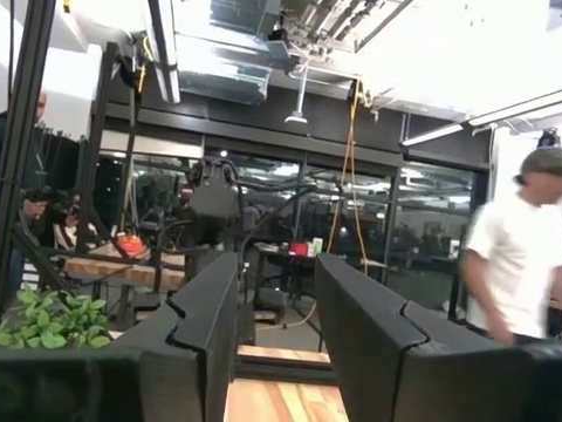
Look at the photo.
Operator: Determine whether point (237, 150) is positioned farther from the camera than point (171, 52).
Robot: yes
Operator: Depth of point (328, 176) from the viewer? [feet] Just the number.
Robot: 16
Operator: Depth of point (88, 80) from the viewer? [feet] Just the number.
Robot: 12
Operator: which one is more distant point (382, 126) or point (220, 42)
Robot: point (382, 126)
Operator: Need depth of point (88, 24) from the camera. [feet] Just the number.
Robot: 12
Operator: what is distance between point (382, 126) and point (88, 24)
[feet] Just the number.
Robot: 12
